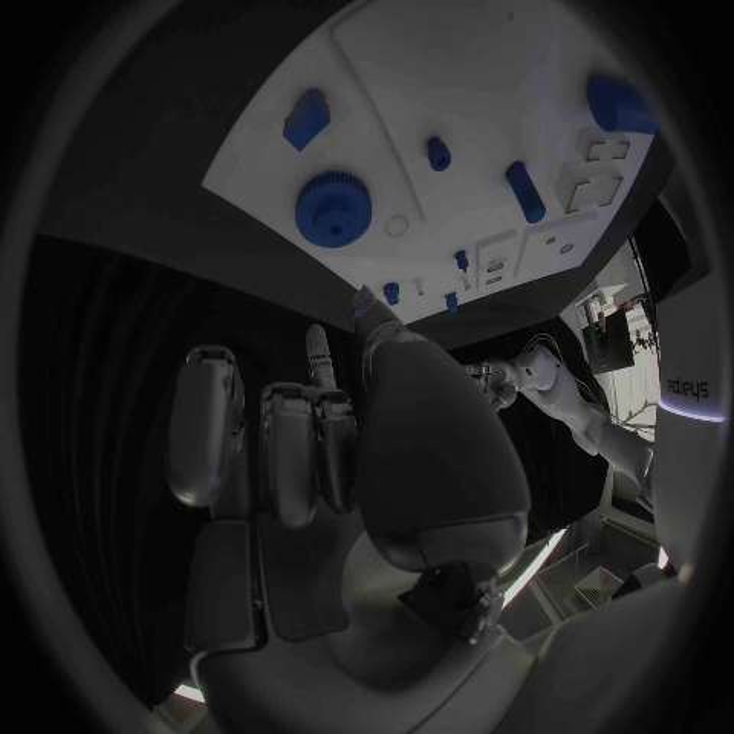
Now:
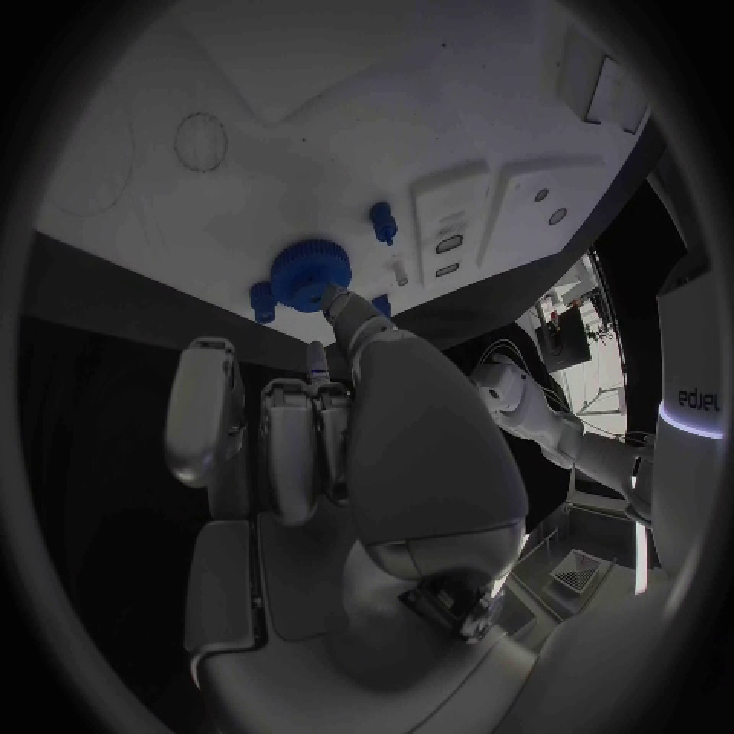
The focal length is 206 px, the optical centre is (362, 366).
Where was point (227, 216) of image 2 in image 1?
[392, 251]
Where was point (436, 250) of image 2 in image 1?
[487, 270]
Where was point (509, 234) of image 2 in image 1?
[534, 260]
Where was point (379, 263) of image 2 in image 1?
[454, 275]
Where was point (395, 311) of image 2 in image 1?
[459, 302]
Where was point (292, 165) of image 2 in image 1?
[428, 236]
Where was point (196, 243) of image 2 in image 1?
[370, 260]
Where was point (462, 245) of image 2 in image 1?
[503, 268]
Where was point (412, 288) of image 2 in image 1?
[471, 290]
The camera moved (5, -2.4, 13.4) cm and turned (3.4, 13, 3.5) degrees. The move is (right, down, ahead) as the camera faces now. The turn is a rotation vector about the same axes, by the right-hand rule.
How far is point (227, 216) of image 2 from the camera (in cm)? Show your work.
In image 1: (392, 251)
Lens distortion: too large to triangulate
Estimated depth: about 8.3 cm
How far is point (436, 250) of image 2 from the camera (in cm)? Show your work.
In image 1: (487, 270)
Lens distortion: too large to triangulate
Estimated depth: about 15.2 cm
